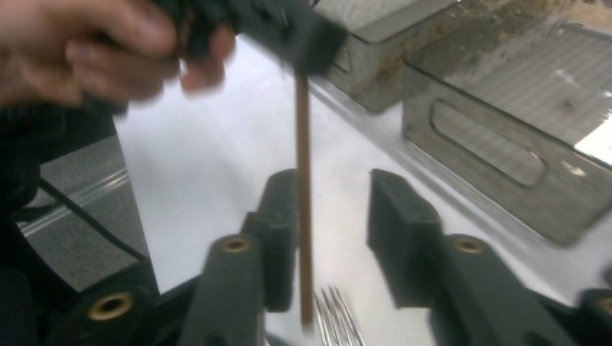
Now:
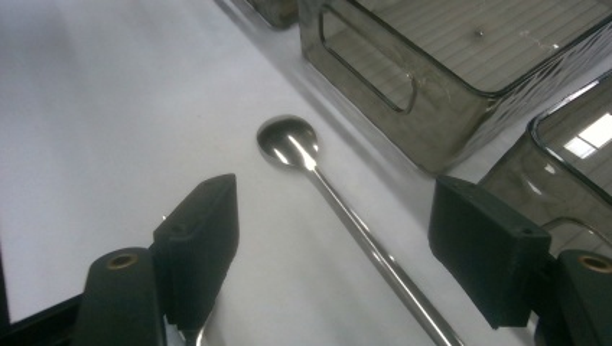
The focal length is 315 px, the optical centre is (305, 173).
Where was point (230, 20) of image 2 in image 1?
[330, 109]
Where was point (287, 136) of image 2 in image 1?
hidden
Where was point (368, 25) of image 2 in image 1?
[491, 117]
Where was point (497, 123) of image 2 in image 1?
out of view
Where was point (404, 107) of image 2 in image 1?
[529, 184]
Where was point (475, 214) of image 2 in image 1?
on the gripper
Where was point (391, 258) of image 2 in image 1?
hidden
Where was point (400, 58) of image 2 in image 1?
[528, 144]
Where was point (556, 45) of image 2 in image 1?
out of view
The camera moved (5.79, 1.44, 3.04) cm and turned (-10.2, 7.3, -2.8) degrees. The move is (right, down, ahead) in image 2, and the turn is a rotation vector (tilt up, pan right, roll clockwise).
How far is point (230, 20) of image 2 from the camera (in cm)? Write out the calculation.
Same point in image 1: (330, 109)
Lens distortion: small
Without the rotation = (330, 109) rotated by (10.2, -7.3, 2.8) degrees = (295, 48)
Shift in x = 295 − 230 = 65 px
Pixels from centre = 295 − 305 = -10 px
Depth = (focal length × move right − pixels from centre × move ahead) / shift = (315 × 5.79 − (-10) × 3.04) / 65 = (1823.85 − (-30.4)) / 65 = 1854.25 / 65 = 28.5 cm
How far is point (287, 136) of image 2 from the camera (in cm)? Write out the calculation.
Same point in image 1: hidden, so can't triangulate
Depth ≈ 21.8 cm
